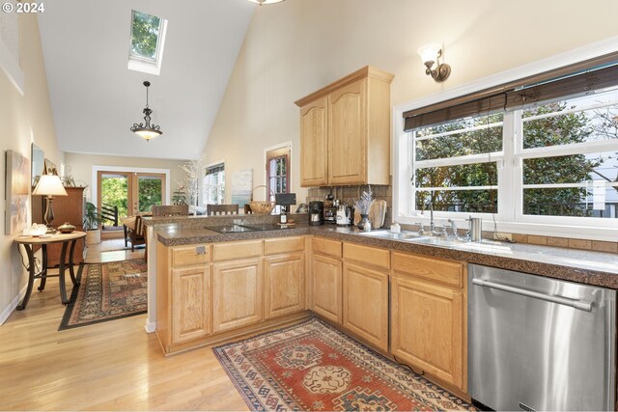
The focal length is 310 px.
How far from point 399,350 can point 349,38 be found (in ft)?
10.7

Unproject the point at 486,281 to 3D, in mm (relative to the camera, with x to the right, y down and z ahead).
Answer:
(968, 412, 1675)

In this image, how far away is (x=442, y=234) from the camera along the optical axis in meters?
2.48

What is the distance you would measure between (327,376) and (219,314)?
0.99 m

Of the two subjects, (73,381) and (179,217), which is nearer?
(73,381)

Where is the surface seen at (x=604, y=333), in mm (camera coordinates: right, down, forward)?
(1237, 533, 1281)

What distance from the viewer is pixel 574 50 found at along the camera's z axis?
1.84 metres

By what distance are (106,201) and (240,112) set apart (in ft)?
17.6

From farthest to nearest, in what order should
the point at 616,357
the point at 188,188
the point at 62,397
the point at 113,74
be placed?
1. the point at 188,188
2. the point at 113,74
3. the point at 62,397
4. the point at 616,357

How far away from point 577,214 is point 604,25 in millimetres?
1108

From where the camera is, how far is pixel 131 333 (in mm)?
2730

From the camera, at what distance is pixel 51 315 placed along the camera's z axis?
122 inches

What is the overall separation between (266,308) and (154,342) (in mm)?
959

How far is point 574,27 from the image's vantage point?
1857mm

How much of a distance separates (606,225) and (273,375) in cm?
228

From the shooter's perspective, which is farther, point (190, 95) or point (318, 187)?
point (190, 95)

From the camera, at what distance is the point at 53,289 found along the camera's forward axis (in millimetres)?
3895

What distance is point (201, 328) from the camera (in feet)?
7.92

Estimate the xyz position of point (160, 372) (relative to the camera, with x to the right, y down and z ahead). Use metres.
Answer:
(-1.03, 1.16, 2.12)

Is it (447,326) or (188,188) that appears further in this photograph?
(188,188)

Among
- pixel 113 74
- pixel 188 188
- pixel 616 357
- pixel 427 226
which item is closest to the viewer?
pixel 616 357

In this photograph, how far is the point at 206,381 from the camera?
6.64ft

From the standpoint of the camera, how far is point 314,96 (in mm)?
3426
